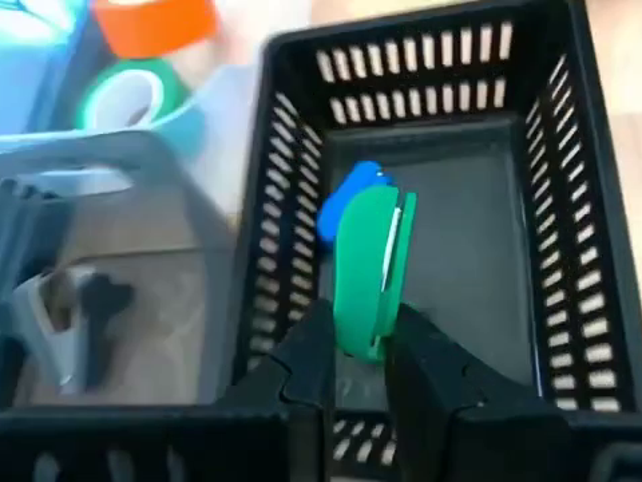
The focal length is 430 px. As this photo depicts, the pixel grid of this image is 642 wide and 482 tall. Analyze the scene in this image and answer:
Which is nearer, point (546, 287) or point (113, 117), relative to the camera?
point (546, 287)

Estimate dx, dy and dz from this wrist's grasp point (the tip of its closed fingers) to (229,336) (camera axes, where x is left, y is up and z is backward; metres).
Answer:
(0.038, -0.010, -0.026)

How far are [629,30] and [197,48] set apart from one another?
225 millimetres

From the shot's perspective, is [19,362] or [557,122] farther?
[19,362]

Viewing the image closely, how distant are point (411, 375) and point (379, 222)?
0.116ft

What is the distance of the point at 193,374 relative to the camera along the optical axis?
189 millimetres

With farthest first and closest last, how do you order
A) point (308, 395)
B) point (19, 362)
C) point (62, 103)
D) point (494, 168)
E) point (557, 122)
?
1. point (62, 103)
2. point (19, 362)
3. point (494, 168)
4. point (557, 122)
5. point (308, 395)

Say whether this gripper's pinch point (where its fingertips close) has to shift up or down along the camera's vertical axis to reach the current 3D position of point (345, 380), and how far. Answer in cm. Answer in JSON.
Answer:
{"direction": "down", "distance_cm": 3.5}

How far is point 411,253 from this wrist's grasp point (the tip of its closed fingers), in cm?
8.1

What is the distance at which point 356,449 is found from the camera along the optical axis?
0.157 m

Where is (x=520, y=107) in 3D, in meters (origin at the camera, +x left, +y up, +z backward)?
(-0.085, 0.056, -0.184)

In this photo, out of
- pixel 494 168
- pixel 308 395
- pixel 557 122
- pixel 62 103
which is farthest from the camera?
pixel 62 103

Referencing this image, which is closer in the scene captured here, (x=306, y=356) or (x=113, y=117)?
(x=306, y=356)

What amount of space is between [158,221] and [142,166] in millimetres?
82

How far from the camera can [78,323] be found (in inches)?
7.75

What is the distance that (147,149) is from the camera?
13.6 cm

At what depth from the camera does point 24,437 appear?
35mm

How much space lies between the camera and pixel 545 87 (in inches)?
6.45

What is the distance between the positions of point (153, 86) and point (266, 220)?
116 millimetres

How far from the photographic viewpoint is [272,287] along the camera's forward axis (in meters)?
0.157

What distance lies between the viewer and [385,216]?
9.8cm

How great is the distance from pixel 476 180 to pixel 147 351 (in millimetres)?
167

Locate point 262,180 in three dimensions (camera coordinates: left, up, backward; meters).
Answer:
(0.021, 0.022, -0.158)

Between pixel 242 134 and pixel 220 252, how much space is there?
6.6 cm

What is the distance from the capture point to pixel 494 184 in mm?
184

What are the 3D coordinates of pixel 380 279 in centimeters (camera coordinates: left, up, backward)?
(-1.3, -0.8, -9.4)

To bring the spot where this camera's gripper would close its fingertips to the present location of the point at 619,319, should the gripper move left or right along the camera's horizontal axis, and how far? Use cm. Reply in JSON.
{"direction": "right", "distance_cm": 6.8}
